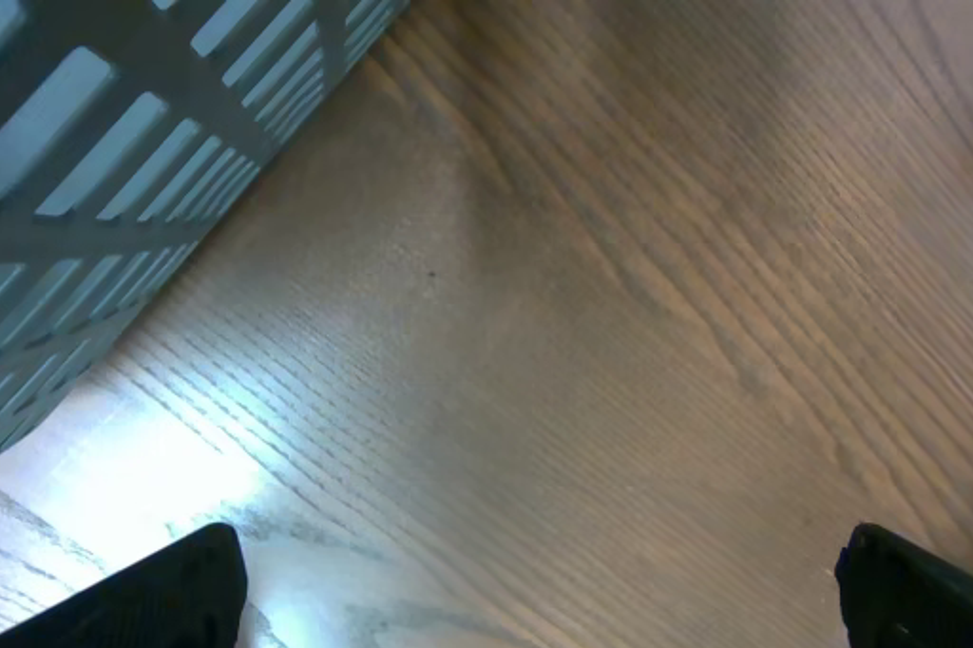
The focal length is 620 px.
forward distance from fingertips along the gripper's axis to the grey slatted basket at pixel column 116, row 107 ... 4.7 centimeters.
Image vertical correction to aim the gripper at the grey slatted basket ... Up.
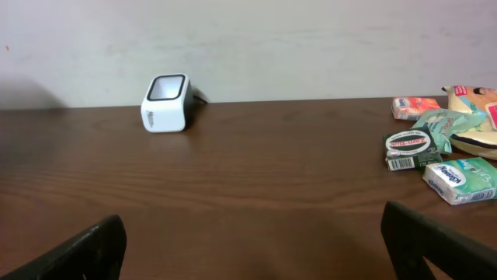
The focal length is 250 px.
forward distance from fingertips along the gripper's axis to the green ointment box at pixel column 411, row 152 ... 23.9 centimeters.
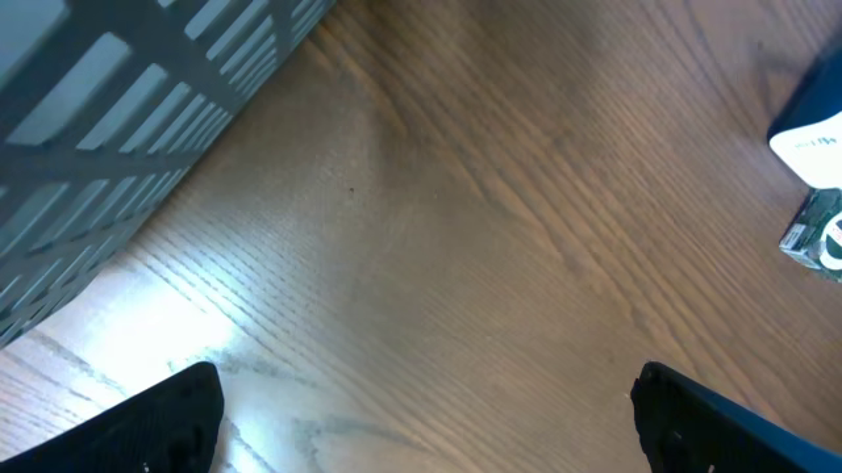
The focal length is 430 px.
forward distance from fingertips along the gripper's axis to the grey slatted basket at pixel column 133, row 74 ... 4.8 centimeters.
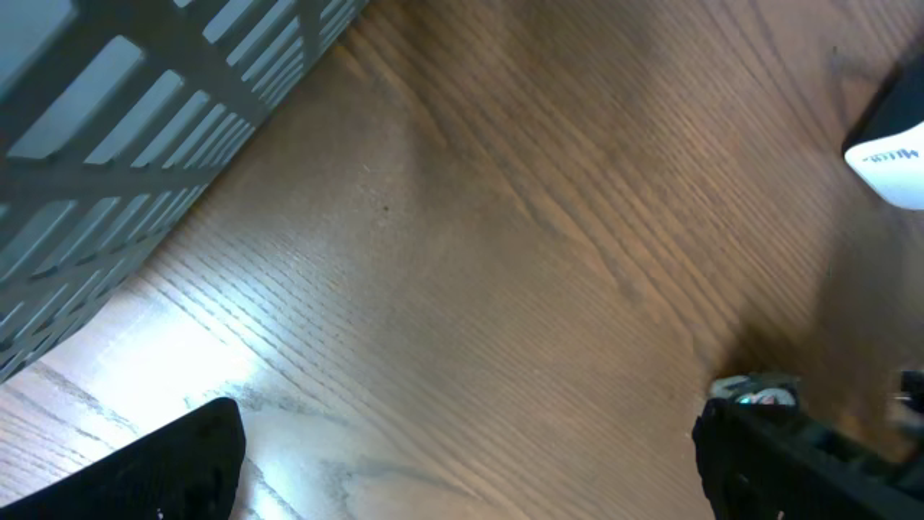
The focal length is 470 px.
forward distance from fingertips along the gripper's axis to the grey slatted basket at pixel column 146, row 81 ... 4.7 centimeters.
